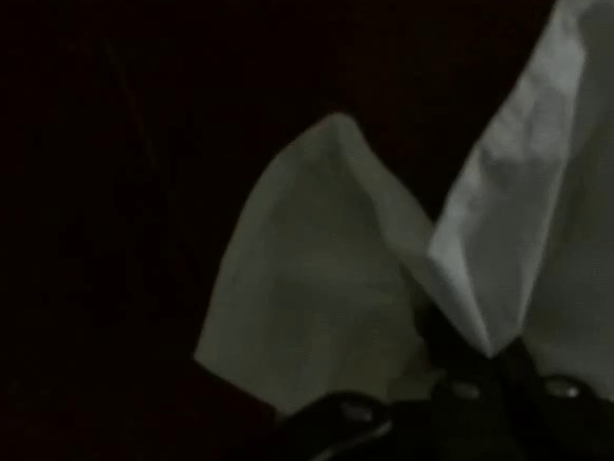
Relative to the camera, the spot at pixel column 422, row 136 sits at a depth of 6.2 in.
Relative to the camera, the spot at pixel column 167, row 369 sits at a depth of 6.3 in.
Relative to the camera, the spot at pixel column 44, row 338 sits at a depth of 6.0 in.
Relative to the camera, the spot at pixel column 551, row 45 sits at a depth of 5.7 in.
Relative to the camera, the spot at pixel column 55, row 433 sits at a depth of 6.2 in.
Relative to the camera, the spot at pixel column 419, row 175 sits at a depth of 6.3 in.
